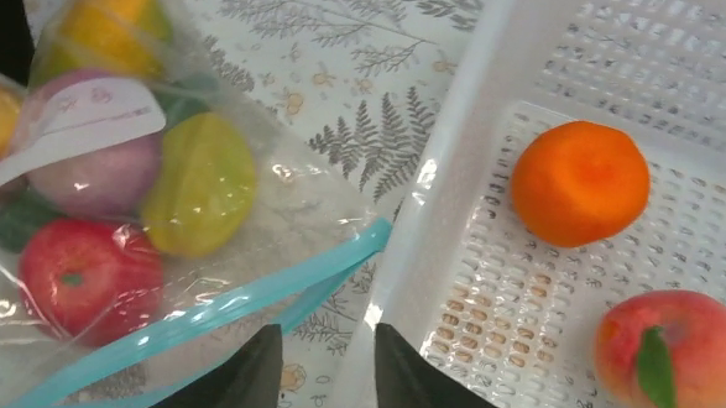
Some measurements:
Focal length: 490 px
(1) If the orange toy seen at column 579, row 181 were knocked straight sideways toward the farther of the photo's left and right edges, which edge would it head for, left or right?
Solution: left
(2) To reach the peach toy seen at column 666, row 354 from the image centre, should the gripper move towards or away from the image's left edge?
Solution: away from
